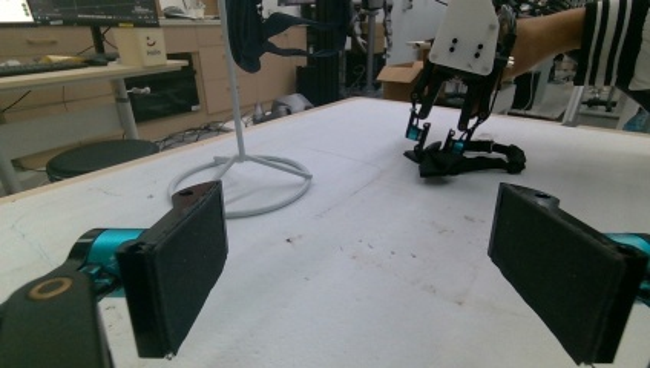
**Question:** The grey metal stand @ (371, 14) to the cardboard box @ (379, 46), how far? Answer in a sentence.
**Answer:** The straight-line distance between the grey metal stand @ (371, 14) and the cardboard box @ (379, 46) is 37.6 cm.

